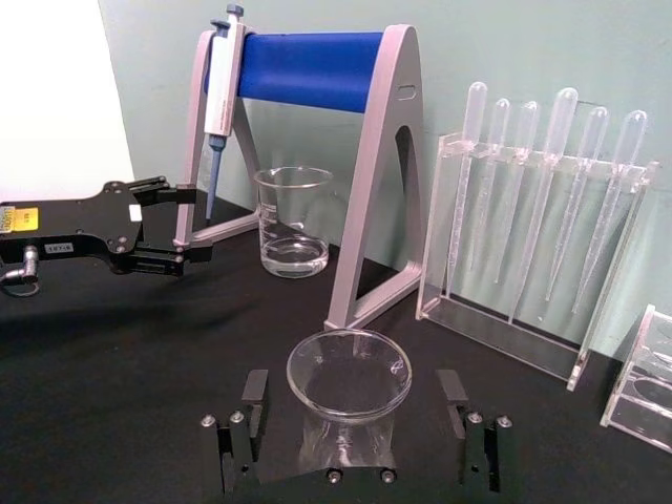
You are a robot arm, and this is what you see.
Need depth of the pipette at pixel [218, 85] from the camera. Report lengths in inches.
Looks like 17.8 inches.
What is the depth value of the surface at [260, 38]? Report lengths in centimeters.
About 43.8 centimeters.
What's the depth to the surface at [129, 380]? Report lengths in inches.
It's about 13.6 inches away.
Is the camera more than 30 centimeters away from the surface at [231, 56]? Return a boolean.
True
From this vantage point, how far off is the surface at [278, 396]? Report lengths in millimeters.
It's 334 millimeters away.
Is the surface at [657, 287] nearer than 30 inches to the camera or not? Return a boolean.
True
